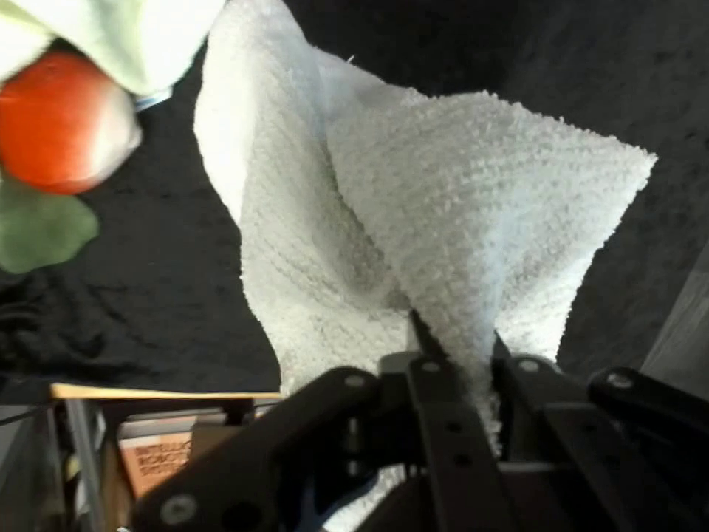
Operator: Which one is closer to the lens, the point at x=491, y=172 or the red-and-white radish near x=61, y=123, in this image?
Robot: the point at x=491, y=172
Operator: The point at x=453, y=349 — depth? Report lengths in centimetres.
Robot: 13.6 cm
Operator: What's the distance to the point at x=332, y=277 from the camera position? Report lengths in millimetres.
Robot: 157 mm
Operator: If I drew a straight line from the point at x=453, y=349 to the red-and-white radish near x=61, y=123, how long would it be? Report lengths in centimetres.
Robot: 24.9 cm
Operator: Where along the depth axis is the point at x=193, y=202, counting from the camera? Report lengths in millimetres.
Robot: 390 mm
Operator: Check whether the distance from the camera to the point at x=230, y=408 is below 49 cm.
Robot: no
